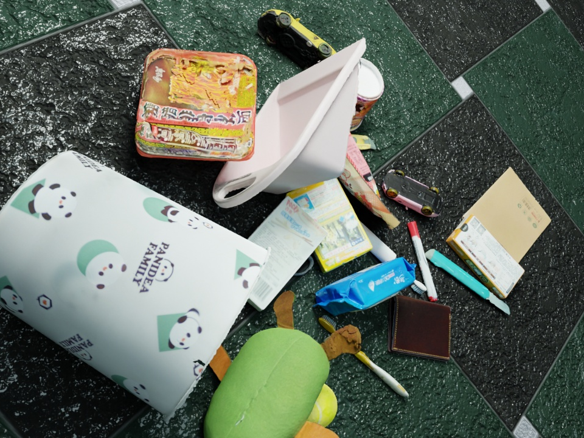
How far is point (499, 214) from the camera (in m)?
1.133
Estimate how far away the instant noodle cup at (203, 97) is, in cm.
81.7
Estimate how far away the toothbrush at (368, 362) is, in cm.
86.6
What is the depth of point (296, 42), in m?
0.962
